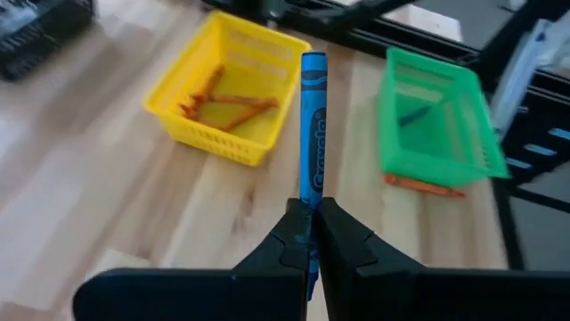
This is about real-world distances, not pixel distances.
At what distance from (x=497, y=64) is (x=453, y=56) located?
7.4cm

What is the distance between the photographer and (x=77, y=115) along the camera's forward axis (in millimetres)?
279

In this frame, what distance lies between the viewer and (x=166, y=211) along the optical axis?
249 mm

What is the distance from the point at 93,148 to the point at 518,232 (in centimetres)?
44.4

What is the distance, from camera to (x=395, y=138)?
0.273 metres

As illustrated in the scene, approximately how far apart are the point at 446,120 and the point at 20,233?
445mm

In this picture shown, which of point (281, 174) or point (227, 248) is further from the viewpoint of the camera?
point (281, 174)

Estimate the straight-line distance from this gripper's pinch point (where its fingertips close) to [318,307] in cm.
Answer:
15.9

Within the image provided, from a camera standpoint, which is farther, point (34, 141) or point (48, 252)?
point (34, 141)

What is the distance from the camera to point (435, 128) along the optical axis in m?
0.366

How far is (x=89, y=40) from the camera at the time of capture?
0.330 meters

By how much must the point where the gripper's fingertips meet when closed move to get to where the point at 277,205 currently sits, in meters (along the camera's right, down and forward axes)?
(-0.019, 0.021, 0.163)

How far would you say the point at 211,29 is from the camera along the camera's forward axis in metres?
0.304

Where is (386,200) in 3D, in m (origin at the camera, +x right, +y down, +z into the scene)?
(0.103, 0.039, 0.298)

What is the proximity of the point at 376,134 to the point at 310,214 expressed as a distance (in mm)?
277

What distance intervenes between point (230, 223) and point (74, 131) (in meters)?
0.173

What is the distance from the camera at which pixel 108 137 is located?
27.3 centimetres

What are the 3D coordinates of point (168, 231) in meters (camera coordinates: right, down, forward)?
(-0.099, 0.057, 0.241)

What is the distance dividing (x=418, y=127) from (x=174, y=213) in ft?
0.978

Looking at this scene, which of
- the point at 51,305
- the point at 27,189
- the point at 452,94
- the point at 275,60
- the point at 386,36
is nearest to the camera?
the point at 51,305

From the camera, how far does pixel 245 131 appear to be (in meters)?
0.306

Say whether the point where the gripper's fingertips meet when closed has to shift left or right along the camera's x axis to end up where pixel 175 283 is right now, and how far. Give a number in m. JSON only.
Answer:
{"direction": "left", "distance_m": 0.023}

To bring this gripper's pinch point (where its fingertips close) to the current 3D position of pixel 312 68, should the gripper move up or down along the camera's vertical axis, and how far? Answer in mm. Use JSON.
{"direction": "up", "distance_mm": 49}

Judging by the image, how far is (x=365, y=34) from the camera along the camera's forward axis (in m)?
0.411

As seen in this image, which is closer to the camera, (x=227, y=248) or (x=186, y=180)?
(x=227, y=248)

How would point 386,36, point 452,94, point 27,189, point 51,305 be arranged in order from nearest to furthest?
point 51,305
point 27,189
point 452,94
point 386,36

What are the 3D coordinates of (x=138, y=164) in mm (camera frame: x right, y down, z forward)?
(-137, 1, 266)
